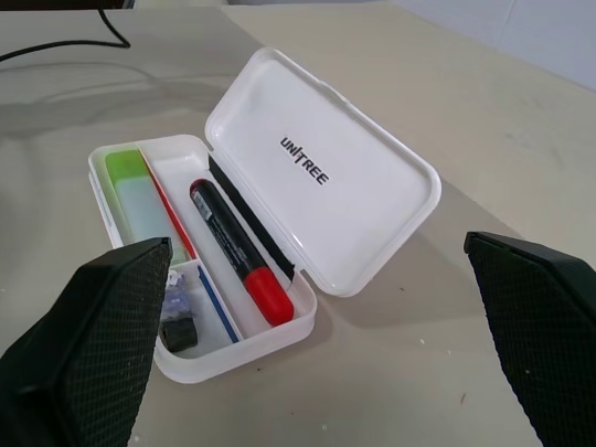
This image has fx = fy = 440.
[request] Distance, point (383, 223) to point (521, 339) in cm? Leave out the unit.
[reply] 16.8
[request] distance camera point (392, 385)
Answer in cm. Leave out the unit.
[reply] 22.8
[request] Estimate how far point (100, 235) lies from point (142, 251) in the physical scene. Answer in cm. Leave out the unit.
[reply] 23.1
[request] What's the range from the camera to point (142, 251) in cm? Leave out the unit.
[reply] 8.7
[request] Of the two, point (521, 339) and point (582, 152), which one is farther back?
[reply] point (582, 152)
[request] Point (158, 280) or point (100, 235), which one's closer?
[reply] point (158, 280)
